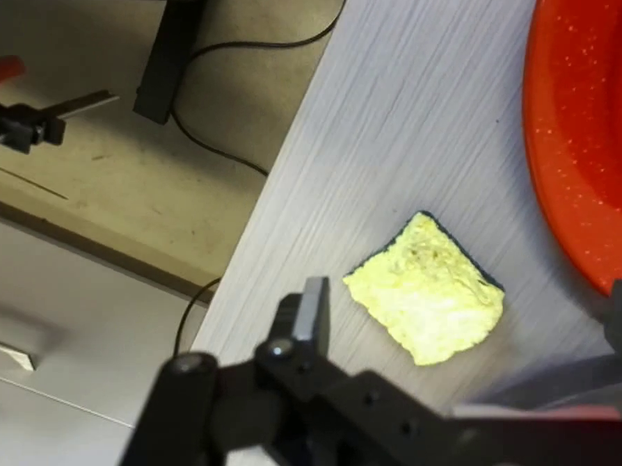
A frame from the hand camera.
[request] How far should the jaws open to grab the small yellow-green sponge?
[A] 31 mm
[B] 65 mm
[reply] B
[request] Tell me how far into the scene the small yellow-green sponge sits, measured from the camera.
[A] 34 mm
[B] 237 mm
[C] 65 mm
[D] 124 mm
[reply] B
